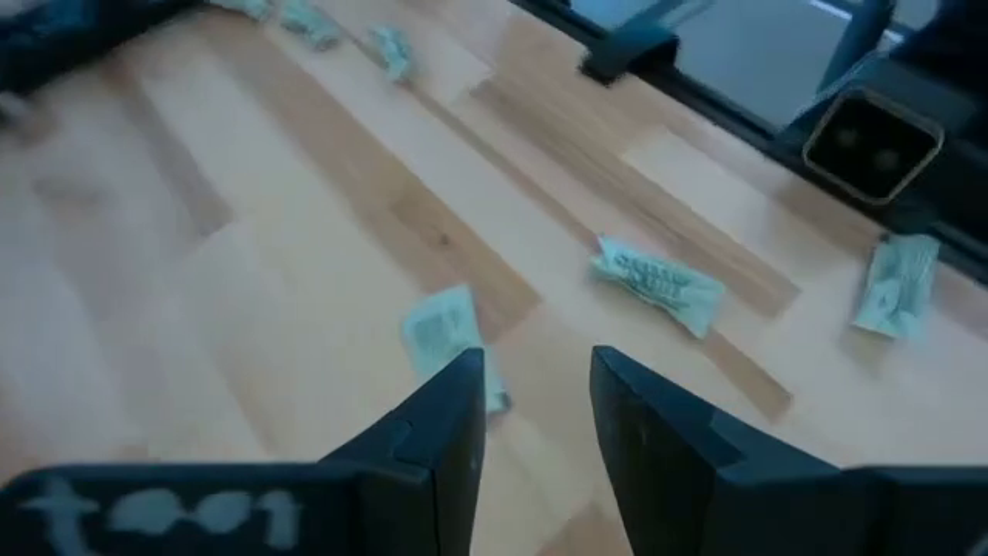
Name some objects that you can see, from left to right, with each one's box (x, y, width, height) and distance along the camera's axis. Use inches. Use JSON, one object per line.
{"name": "light green candy packet", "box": [370, 26, 44, 57], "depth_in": 13.7}
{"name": "light green candy packet", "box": [401, 284, 110, 130], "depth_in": 9.2}
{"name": "black plastic frame", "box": [511, 0, 477, 286], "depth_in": 8.9}
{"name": "light green candy packet", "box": [593, 236, 133, 102], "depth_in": 8.8}
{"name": "light green candy packet", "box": [854, 235, 86, 103], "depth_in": 8.6}

